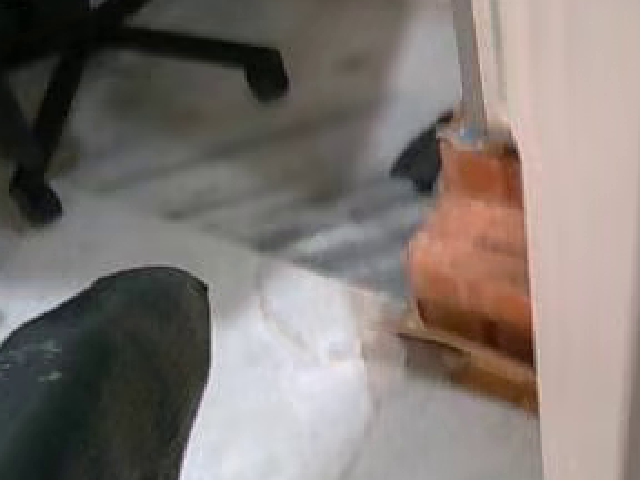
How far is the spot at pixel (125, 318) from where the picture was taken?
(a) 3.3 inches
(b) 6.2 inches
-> (a) 3.3 inches
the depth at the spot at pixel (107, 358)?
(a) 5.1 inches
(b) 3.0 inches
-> (b) 3.0 inches
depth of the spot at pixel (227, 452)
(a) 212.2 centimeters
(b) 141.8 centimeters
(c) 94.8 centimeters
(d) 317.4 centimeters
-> (c) 94.8 centimeters
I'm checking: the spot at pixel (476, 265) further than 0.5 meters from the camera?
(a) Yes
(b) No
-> (a) Yes
